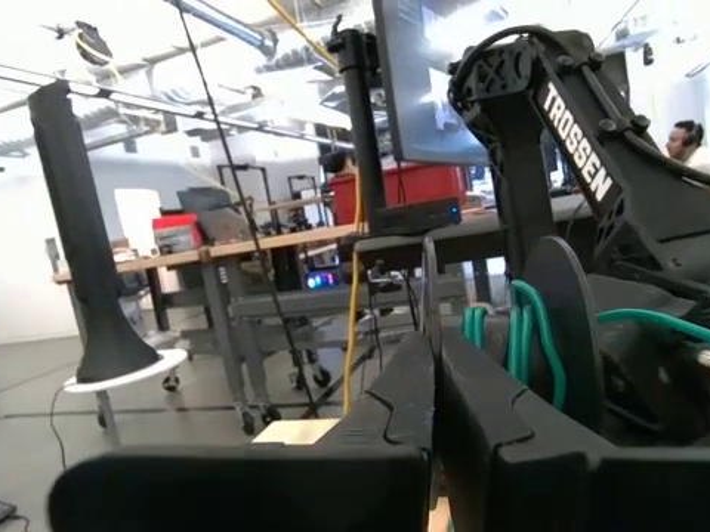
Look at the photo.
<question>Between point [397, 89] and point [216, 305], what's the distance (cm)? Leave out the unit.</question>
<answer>189.6</answer>
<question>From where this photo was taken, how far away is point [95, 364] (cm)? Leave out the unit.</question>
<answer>160.5</answer>
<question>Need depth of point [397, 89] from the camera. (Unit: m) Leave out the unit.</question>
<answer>0.752</answer>
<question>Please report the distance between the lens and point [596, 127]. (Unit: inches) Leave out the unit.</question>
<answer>11.0</answer>
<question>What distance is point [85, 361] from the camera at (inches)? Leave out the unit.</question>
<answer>63.8</answer>
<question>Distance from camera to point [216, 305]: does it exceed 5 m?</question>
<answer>no</answer>
